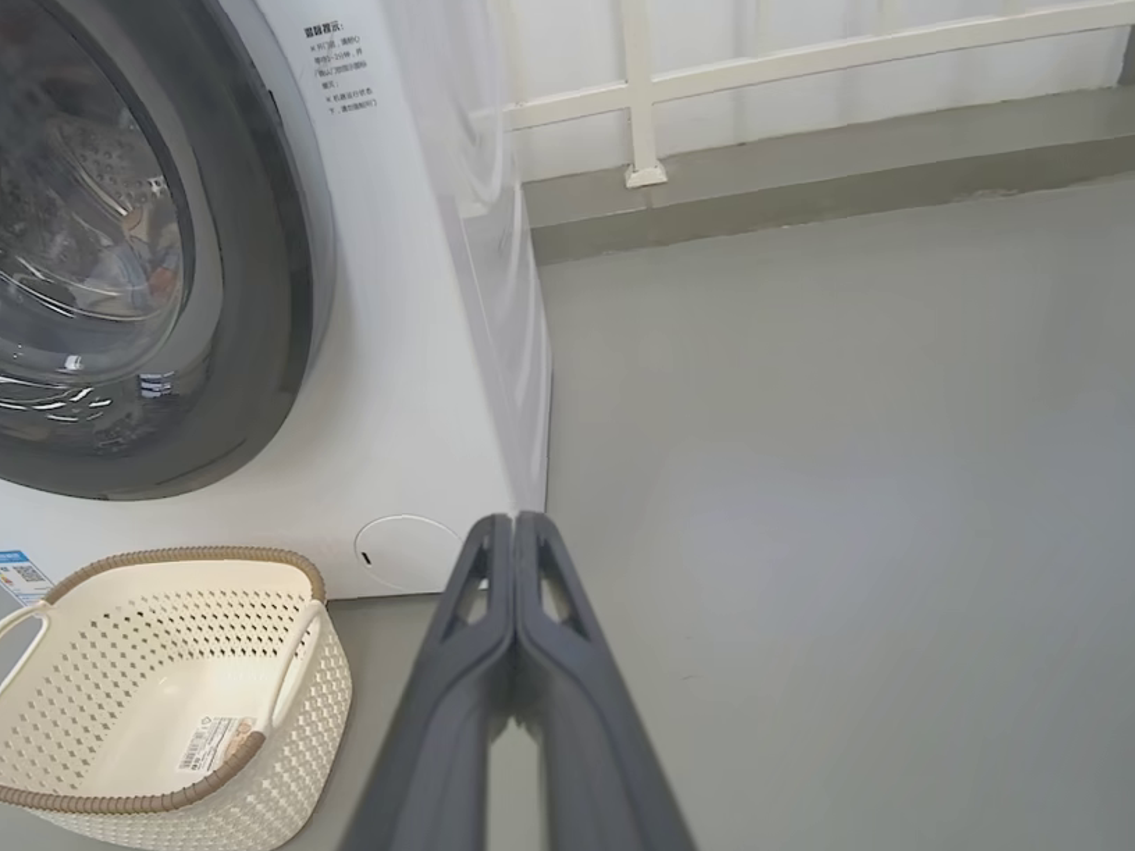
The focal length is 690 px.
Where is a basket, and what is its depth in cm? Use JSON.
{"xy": [153, 732], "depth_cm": 60.5}
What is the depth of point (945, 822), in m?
0.416
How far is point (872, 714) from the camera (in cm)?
47.9
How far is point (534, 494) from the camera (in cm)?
62.4
